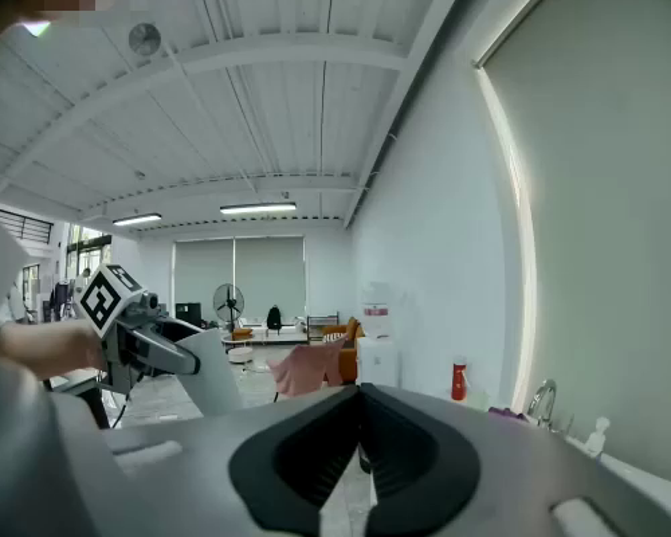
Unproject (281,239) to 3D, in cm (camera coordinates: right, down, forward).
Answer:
(-132.8, -70.8, 491.9)

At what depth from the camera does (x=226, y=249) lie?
4.79 m

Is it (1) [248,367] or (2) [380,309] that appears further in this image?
(1) [248,367]

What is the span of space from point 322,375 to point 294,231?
3.77m

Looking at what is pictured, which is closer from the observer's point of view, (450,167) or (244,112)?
(450,167)

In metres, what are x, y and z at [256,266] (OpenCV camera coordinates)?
(-1.919, -0.063, 4.863)

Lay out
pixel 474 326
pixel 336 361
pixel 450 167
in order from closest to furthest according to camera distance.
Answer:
pixel 474 326, pixel 450 167, pixel 336 361

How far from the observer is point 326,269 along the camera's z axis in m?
4.83

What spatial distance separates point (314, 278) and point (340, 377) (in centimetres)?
304.3

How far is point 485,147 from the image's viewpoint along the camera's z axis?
2.278ft

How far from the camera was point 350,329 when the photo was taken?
11.461ft

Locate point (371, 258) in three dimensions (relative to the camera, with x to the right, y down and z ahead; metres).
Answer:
(0.514, -0.150, 2.904)

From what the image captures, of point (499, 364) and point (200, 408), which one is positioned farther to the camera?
point (499, 364)

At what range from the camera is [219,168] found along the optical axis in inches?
98.76

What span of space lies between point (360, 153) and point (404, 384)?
266.0 centimetres

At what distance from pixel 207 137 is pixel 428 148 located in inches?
87.70

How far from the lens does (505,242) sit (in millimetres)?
629

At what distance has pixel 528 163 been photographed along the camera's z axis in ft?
1.95

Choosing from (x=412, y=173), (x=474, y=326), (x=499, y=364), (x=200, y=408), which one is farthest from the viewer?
(x=412, y=173)

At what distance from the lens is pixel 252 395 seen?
2.21 metres

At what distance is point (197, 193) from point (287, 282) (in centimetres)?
272.9

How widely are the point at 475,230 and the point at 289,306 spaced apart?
4.53 metres

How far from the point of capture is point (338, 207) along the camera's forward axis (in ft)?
14.00
